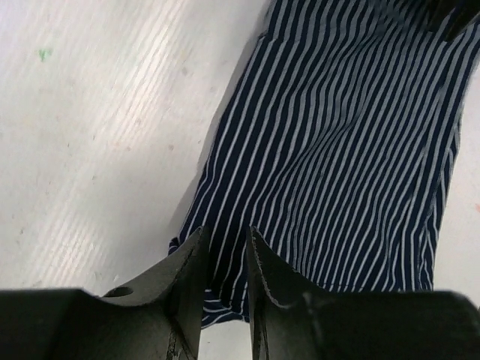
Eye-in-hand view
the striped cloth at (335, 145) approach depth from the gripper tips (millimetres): 67
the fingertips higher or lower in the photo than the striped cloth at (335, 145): lower
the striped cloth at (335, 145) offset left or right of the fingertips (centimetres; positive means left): -6.9
